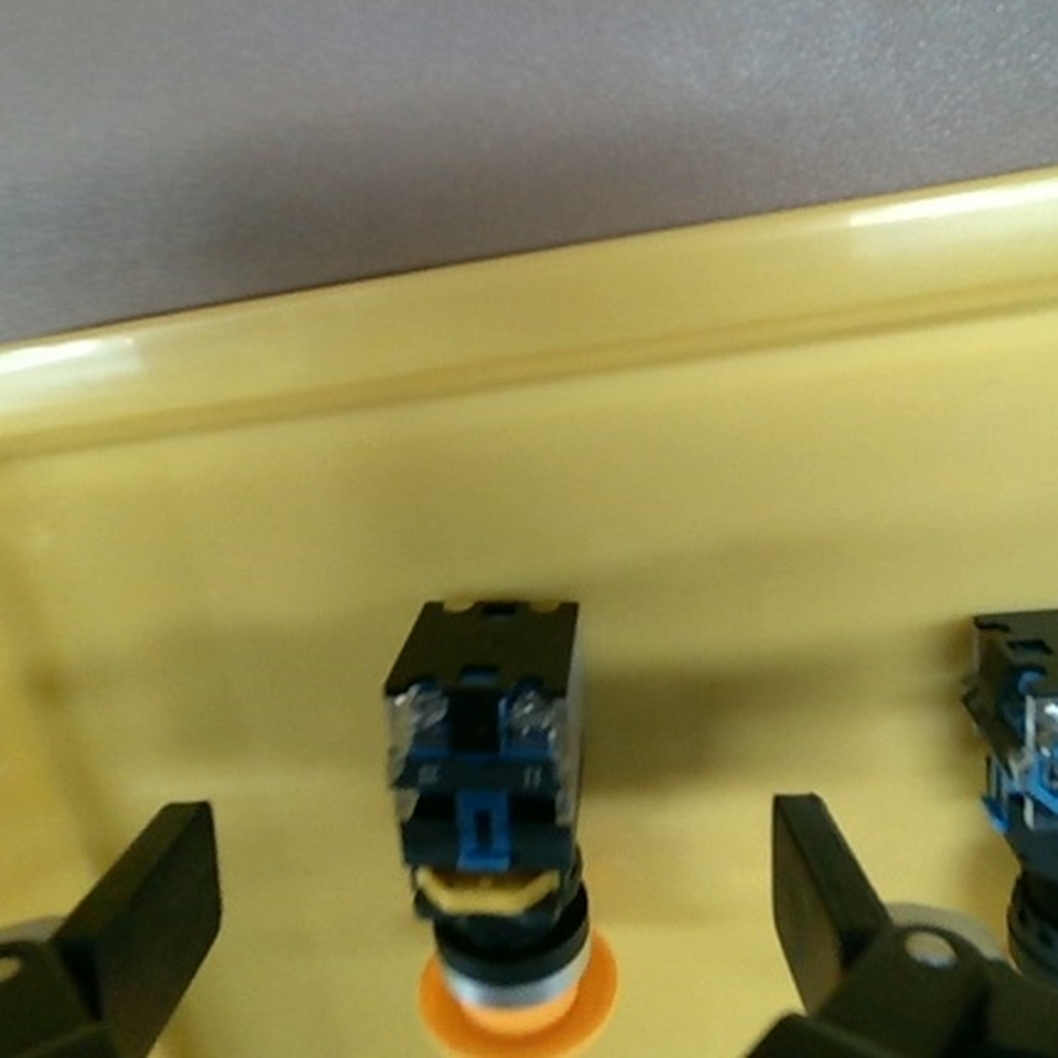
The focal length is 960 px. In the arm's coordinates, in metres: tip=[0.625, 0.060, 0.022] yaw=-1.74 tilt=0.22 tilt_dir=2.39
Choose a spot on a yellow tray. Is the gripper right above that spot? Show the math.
Yellow tray: at (99, 575)
Going straight down, the gripper lands at: (495, 817)
Gap right in the picture ≈ -0.082 m
Gap up in the picture ≈ 0.032 m
Picture right, in the arm's axes = (cos(yaw), sin(yaw)) = (cos(-1.74), sin(-1.74)) = (-0.168, -0.986)
Picture up, in the arm's axes = (-sin(yaw), cos(yaw)) = (0.986, -0.168)
Move = gap right * picture right + gap up * picture up = -0.082 * (-0.168, -0.986) + 0.032 * (0.986, -0.168) = (0.045, 0.075) m
Goal = tip + move = (0.625, 0.060) + (0.045, 0.075) = (0.670, 0.135) m
Length of the move = sqrt(0.045^2 + 0.075^2) = 0.087 m
Lined up (within 0.02 m)? 0.087 >= 0.02, so no
